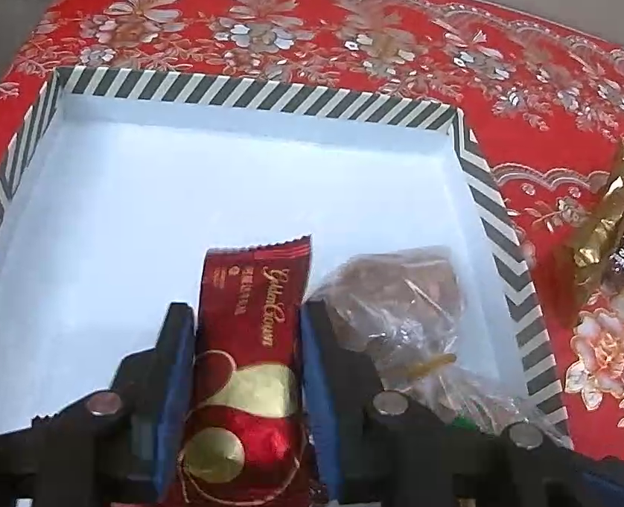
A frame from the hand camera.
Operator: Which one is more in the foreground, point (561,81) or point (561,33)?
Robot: point (561,81)
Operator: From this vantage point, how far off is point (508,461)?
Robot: ~7.0 centimetres
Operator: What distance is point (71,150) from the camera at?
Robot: ~20.8 centimetres
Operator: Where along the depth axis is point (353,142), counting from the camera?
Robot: ~24.9 centimetres
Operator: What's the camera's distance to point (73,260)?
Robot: ~17.7 centimetres
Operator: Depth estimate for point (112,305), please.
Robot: ~17.1 centimetres
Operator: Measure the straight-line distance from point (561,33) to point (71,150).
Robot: ~61.1 centimetres
